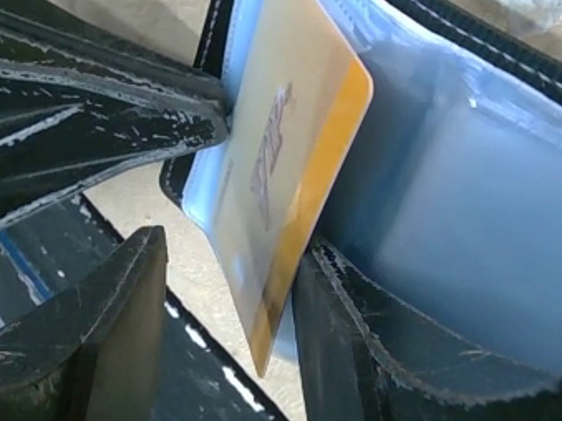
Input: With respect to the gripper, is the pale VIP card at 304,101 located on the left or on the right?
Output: Right
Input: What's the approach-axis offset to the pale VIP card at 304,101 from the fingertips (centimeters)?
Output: 1.0cm
